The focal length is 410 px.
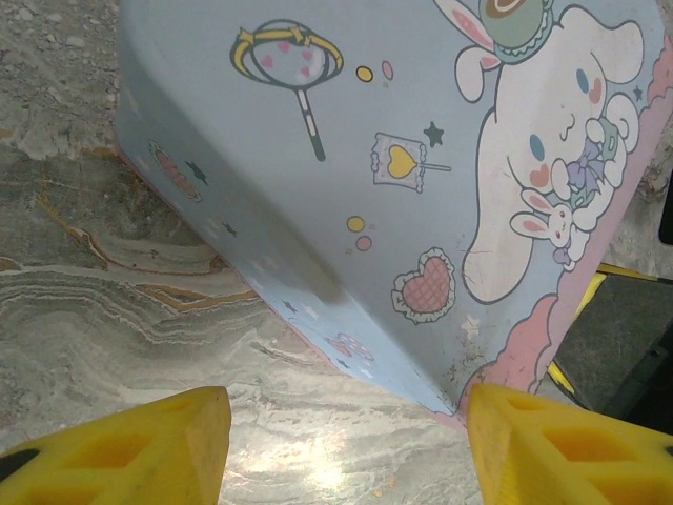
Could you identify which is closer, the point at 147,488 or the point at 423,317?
the point at 147,488

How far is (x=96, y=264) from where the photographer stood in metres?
0.123

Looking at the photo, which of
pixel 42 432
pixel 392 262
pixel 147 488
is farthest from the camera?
pixel 42 432

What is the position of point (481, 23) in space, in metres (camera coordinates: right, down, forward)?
(0.035, -0.057, 0.102)

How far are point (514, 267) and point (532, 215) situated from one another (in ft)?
0.054

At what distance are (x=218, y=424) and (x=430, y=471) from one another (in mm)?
141

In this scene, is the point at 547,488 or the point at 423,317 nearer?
the point at 547,488

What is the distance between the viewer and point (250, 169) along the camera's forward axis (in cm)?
7.3

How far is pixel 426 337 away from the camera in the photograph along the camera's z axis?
92mm

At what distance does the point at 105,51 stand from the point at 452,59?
0.104 metres

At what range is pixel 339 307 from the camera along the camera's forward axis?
3.74 inches

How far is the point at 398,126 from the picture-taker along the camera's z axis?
88 millimetres

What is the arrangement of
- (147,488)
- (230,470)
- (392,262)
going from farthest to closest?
(230,470)
(392,262)
(147,488)

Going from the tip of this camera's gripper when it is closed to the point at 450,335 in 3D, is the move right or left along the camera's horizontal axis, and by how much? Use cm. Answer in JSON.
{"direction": "right", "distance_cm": 2.4}

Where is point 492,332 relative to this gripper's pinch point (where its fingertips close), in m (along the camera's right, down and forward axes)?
(0.037, -0.015, 0.010)

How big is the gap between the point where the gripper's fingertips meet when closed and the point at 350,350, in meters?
0.029

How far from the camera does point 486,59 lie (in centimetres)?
10.3

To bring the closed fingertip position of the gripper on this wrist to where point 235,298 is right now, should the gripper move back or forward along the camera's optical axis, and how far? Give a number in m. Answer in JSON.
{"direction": "forward", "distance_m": 0.052}

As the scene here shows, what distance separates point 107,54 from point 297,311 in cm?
9.8

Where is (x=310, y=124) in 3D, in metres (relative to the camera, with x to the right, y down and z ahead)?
(-0.006, -0.024, 0.078)

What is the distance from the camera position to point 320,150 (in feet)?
0.259

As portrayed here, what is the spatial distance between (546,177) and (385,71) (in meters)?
0.060

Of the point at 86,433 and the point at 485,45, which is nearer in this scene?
the point at 86,433

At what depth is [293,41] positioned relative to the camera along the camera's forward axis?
0.250 ft

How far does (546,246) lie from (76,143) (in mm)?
139

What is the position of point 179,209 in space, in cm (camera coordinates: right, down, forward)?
(-5.1, -1.4, 12.9)

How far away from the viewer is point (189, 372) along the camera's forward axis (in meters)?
0.136
